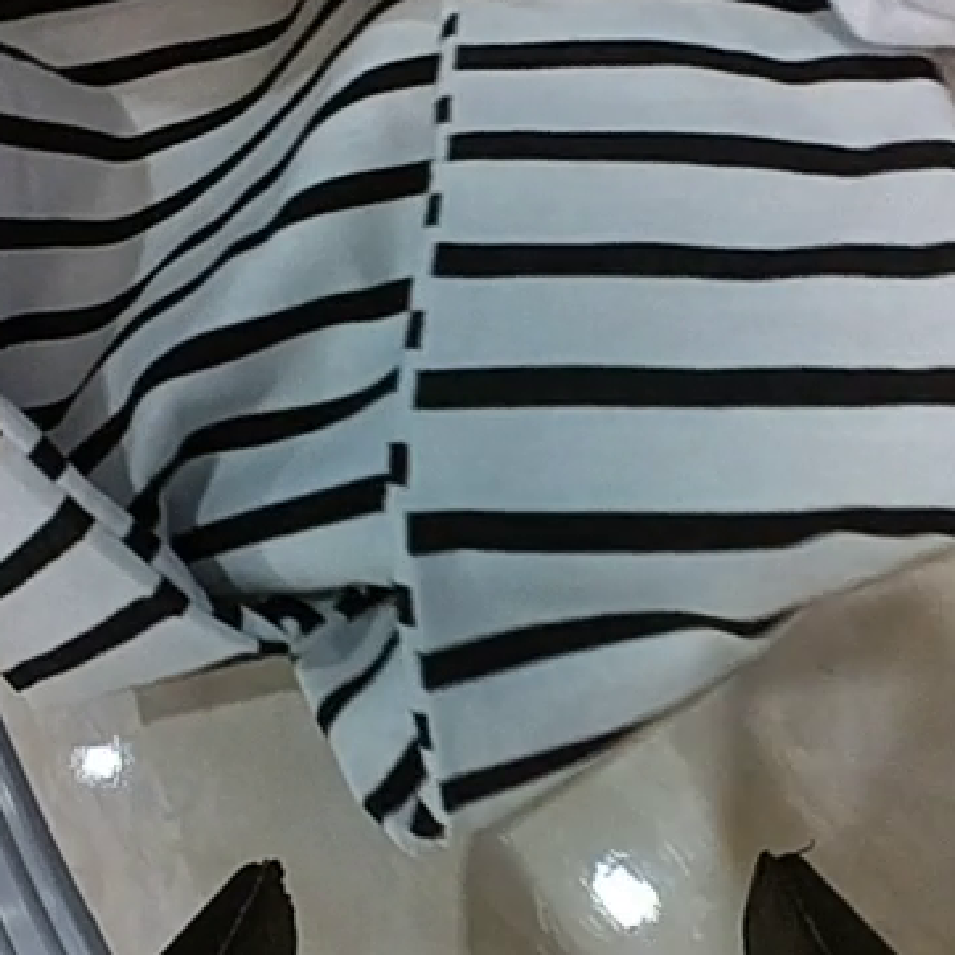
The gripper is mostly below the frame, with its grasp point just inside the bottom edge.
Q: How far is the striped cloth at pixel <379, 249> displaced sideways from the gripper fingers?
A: Around 20 millimeters left.
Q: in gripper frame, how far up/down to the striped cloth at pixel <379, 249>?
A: You'd move 58 millimeters up.
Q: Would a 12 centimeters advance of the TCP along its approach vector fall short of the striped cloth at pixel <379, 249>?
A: no
